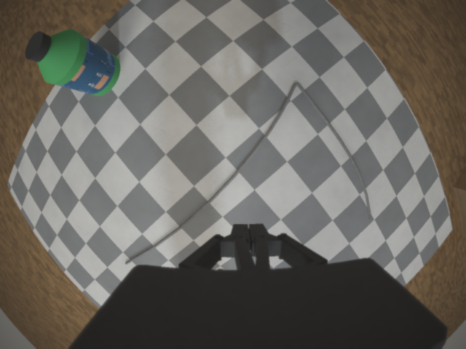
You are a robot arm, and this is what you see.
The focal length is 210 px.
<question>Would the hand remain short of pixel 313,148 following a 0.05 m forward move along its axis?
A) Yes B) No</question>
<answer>A)</answer>
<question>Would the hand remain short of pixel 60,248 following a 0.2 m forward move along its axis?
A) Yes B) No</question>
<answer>B)</answer>
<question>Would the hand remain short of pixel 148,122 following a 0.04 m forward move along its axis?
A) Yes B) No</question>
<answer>A)</answer>
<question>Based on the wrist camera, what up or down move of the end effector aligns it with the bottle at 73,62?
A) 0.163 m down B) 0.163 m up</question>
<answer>B)</answer>
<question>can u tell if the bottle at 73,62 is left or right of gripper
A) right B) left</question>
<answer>B)</answer>
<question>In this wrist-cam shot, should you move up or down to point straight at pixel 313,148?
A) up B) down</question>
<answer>A)</answer>
